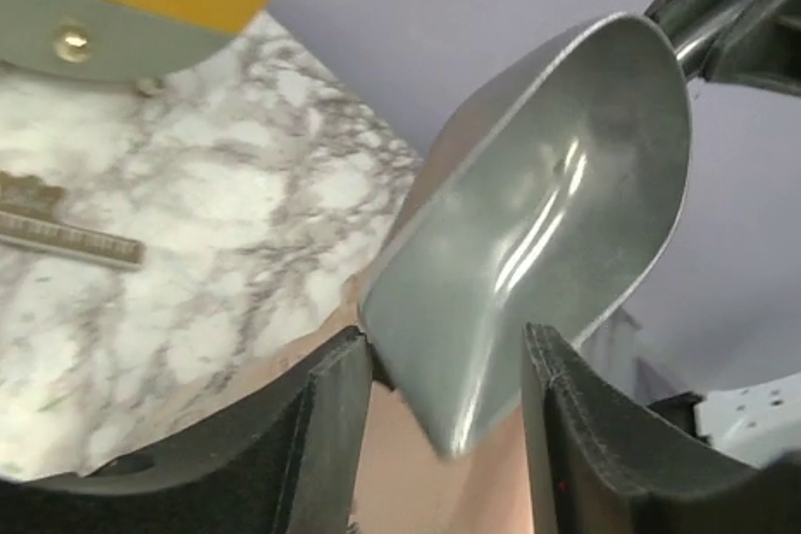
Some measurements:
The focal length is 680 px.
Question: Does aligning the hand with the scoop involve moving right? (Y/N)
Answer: Y

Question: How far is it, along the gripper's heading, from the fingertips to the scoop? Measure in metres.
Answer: About 0.062 m along the axis.

